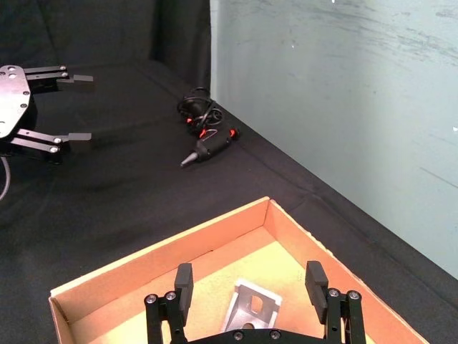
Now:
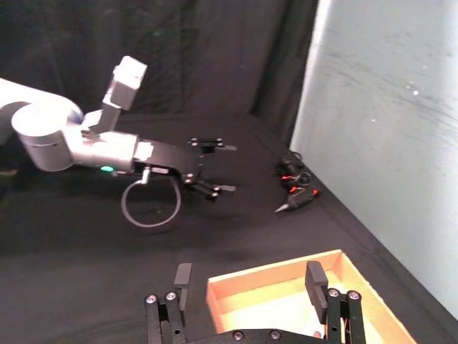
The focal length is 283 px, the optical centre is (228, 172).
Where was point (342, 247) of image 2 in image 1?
[271, 194]
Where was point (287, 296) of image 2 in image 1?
[201, 280]
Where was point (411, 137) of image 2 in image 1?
[334, 56]
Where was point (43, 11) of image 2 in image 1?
out of view
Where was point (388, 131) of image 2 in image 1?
[310, 55]
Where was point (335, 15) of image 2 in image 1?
out of view
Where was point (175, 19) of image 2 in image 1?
out of view
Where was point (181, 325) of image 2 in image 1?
on the gripper
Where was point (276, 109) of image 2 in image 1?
[184, 53]
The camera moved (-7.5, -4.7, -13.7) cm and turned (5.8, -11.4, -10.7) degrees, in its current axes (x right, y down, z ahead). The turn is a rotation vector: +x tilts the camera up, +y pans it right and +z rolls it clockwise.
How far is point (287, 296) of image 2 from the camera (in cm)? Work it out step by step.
In image 1: (201, 280)
Lens distortion: small
Corrected for the turn = (201, 280) rotated by (-5.8, 11.4, 10.7) degrees = (234, 311)
Disparity in x = 234 - 287 = -53 px
Pixels from centre = 234 - 228 = 6 px
Depth = (focal length * move right - pixels from centre * move ahead) / disparity = (283 * (-7.5) - 6 * (-13.7)) / (-53) = (-2122.5 - (-82.2)) / (-53) = -2040.3 / (-53) = 38.5 cm
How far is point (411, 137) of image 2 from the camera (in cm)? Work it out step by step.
In image 1: (334, 56)
Lens distortion: small
Corrected for the turn = (334, 56) rotated by (-5.8, 11.4, 10.7) degrees = (418, 106)
Disparity in y = 106 - 137 = -31 px
Pixels from centre = 106 - 172 = -66 px
Depth = (focal length * move down - pixels from centre * move ahead) / disparity = (283 * (-4.7) - (-66) * (-13.7)) / (-31) = (-1330.1 - 904.2) / (-31) = -2234.3 / (-31) = 72.1 cm
